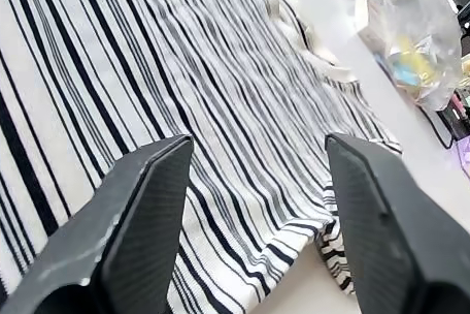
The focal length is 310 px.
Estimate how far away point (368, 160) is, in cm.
7.4
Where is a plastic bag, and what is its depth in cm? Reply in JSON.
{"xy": [405, 13], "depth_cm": 54.1}
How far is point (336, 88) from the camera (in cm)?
32.8
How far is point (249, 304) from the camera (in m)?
0.125
